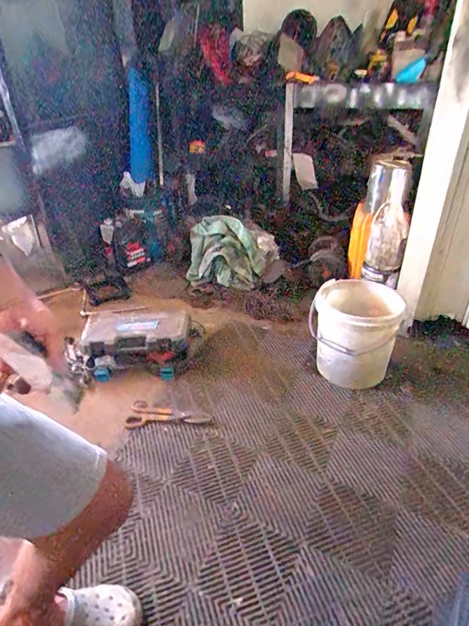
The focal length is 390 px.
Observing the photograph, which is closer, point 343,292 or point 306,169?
point 343,292

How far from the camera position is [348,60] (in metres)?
1.618

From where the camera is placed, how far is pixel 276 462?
1176 mm

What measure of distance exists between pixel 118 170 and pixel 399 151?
4.866 feet

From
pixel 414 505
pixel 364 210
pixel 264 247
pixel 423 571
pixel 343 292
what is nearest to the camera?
pixel 423 571

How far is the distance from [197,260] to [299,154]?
73.3cm

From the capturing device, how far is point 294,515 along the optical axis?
3.429 ft

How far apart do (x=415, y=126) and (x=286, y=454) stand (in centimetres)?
142.4

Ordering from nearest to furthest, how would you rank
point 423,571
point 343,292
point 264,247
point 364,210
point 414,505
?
point 423,571
point 414,505
point 343,292
point 364,210
point 264,247

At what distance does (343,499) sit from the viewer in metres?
1.080

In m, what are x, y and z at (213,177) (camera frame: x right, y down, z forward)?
(-0.119, -0.777, 2.231)

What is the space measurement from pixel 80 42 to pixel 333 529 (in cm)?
232.0

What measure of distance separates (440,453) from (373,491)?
253 millimetres

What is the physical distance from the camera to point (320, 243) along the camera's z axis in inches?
82.61

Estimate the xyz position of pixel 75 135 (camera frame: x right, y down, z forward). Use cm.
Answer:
(-82.6, -91.7, 200.8)

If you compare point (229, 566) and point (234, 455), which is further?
point (234, 455)

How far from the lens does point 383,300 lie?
1351mm

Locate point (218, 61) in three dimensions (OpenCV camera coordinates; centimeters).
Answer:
(-8.0, -127.8, 196.9)

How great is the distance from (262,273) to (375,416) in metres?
0.854

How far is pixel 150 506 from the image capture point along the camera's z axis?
106.1 centimetres

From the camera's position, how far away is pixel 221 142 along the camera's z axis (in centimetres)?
214.2

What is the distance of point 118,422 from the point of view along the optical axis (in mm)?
1291

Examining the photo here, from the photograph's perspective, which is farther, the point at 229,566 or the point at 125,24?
the point at 125,24
